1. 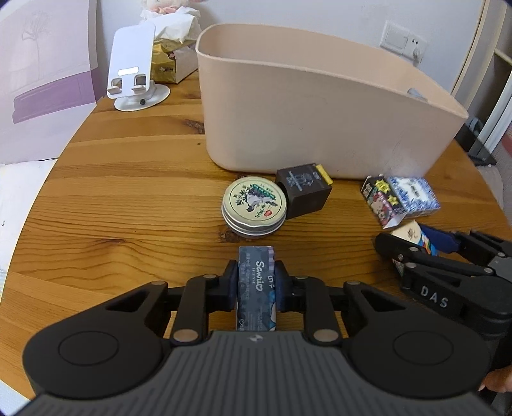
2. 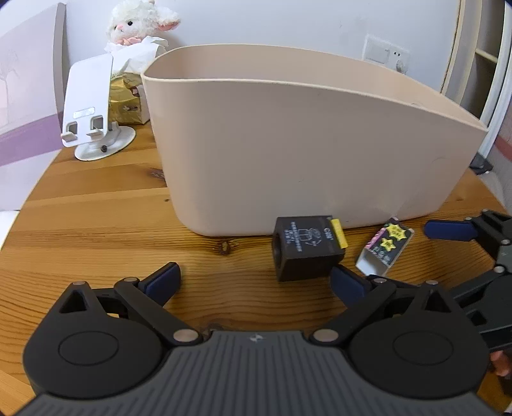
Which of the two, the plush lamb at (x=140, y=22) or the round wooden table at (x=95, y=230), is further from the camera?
plush lamb
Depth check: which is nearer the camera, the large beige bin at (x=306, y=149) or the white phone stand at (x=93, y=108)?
large beige bin
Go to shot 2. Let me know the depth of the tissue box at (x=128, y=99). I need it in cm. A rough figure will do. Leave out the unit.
29
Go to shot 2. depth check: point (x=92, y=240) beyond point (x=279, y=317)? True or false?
true
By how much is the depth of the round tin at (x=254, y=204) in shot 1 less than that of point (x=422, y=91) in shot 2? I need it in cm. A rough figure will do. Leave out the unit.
3
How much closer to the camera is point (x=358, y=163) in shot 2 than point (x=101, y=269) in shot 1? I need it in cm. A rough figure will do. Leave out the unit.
3
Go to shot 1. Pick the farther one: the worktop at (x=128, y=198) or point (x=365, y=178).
point (x=365, y=178)
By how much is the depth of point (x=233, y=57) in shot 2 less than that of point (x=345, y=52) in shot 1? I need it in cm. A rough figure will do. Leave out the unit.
5
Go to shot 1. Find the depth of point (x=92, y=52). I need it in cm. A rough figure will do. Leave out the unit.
40
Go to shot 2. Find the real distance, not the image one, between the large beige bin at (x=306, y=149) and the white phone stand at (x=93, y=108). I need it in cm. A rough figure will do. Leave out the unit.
25
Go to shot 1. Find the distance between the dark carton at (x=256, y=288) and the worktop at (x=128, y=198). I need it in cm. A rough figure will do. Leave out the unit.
16
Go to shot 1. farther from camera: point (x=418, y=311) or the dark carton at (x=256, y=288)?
dark carton at (x=256, y=288)
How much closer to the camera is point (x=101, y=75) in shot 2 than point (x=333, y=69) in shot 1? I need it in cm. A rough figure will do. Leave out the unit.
10
